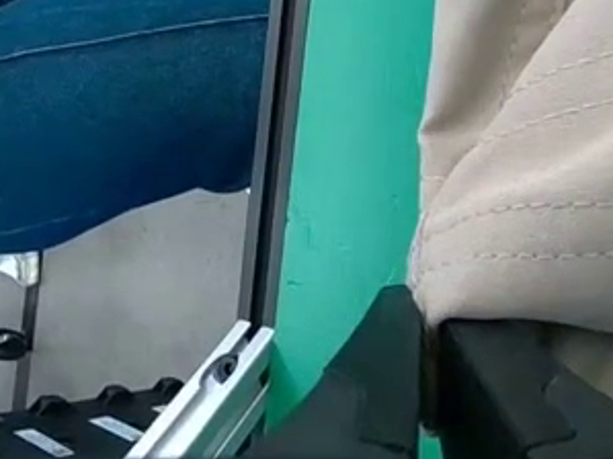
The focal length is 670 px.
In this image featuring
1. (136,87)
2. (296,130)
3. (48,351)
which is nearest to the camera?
(296,130)

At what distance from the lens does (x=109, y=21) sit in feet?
1.602

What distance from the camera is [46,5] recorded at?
51.8cm

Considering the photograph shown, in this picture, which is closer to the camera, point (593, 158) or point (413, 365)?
point (413, 365)

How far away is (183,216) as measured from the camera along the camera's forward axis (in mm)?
1660

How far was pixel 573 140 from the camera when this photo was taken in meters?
0.102

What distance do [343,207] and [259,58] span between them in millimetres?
275

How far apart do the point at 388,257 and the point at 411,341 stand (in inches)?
4.72

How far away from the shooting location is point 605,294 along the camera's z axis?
0.306ft

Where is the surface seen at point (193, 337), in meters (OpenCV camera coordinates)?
(-0.259, 0.251, 1.598)

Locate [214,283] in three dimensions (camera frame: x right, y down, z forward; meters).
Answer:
(-0.207, 0.124, 1.563)

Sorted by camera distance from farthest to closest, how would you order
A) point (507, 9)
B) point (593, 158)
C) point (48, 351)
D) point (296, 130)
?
point (48, 351)
point (296, 130)
point (507, 9)
point (593, 158)

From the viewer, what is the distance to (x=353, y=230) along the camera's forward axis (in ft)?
0.678

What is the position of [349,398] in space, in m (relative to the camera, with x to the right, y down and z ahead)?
(0.004, 0.017, 0.066)

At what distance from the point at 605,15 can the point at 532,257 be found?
0.046 m

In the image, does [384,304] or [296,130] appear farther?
[296,130]

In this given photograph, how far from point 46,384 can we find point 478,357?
2123 mm

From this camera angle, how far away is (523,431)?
6.2 cm

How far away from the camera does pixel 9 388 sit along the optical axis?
2071 millimetres

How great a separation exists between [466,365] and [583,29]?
0.210 feet

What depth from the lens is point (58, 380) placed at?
197.0 centimetres

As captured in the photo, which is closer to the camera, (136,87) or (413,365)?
(413,365)

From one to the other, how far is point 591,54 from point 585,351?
0.049 meters
